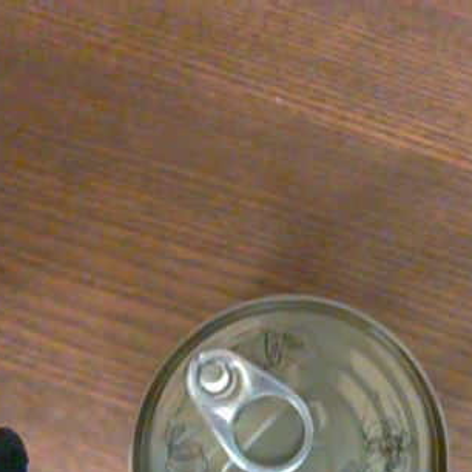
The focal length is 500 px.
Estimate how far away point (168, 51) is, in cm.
18.0
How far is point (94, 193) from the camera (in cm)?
17.0
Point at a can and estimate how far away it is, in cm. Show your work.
Position in the image: (289, 452)
Opposite edges: (136, 425), (445, 425)
Apparent span = 445 - 136 = 309 px
Real span ≈ 7.5 cm
Distance from the camera = focal length × real span / apparent span = 500 × 7.5 / 309 = 12.1 cm
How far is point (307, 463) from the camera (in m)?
0.121
